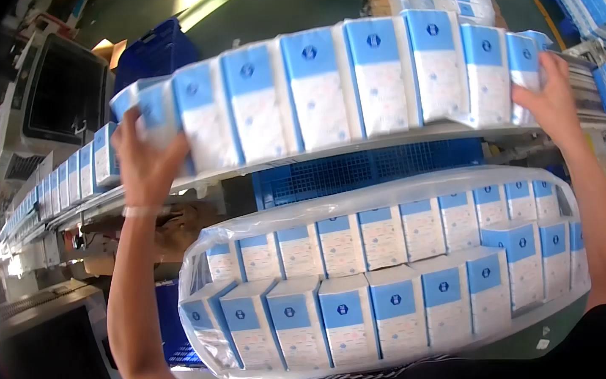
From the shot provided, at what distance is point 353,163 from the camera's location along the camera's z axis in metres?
0.823

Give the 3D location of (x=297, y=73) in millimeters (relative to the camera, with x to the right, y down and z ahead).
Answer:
(-8, -110, 232)

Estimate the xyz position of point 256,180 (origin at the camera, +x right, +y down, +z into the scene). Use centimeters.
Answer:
(-15.4, -3.2, 85.6)

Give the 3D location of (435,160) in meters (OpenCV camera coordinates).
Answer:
(0.431, -0.103, 0.776)

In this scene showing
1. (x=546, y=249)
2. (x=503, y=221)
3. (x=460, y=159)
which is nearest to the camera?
(x=546, y=249)

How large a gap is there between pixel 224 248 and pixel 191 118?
0.226 meters

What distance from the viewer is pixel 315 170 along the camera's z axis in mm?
837

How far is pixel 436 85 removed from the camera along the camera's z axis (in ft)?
0.732

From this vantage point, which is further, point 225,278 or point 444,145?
point 444,145

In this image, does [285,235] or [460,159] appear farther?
[460,159]

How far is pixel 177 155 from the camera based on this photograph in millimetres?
266

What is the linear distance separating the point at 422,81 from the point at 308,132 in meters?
0.127

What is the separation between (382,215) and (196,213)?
0.727 meters

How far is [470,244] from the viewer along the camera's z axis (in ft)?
1.127

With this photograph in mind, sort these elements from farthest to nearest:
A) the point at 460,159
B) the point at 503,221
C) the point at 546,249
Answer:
the point at 460,159, the point at 503,221, the point at 546,249

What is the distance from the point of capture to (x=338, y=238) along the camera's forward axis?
385mm

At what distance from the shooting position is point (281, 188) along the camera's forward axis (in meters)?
0.856

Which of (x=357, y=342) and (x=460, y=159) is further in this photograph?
(x=460, y=159)

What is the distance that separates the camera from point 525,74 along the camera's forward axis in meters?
0.200

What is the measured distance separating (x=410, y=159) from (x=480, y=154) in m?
0.269

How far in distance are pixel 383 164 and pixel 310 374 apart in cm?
67.2

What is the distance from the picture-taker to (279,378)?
0.279 metres

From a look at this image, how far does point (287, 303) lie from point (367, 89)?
0.852 feet
